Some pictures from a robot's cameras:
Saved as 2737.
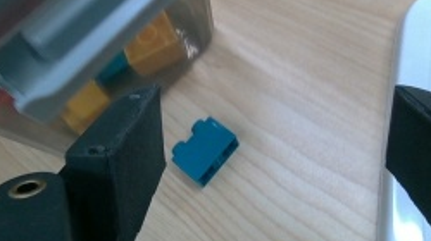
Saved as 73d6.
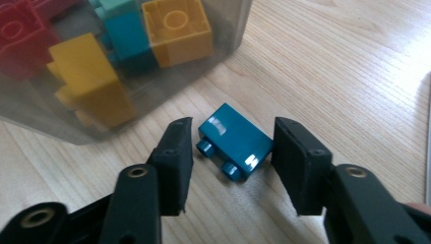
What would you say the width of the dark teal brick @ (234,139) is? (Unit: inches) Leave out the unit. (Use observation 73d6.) 0.8
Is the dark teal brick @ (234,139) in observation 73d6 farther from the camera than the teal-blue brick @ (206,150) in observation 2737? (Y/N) N
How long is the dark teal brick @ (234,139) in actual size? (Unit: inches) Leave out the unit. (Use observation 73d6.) 1.1
